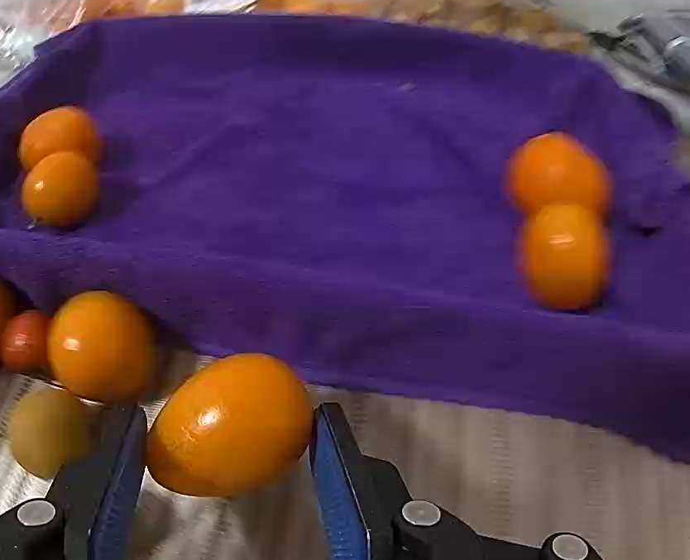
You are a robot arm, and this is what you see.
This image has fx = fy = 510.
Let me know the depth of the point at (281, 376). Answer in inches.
4.4 inches
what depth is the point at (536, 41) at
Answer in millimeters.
318 millimeters
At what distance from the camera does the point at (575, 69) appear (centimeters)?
25.6 centimeters
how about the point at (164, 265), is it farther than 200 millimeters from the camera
no
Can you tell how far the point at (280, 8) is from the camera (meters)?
0.310 meters
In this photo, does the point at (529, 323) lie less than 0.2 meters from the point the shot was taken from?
yes
